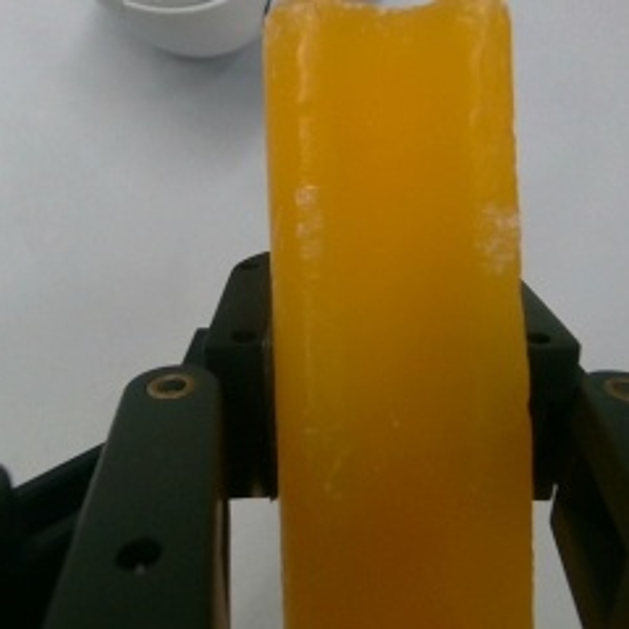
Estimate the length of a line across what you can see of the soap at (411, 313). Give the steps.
Actual size ≈ 3.3 cm
Opposite edges: (275, 318), (521, 309)
Size in pixels = sqrt((521 - 275)^2 + (318 - 309)^2) = 246 px
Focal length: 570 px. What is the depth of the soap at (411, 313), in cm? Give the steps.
Depth = focal length * actual size / size in pixels = 570 * 3.3 / 246 = 7.6 cm
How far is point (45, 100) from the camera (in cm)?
22.5
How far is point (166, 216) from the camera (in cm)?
21.8
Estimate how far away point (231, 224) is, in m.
0.218
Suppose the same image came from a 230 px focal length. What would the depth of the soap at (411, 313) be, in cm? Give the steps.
Depth = focal length * actual size / size in pixels = 230 * 3.3 / 246 = 3.1 cm
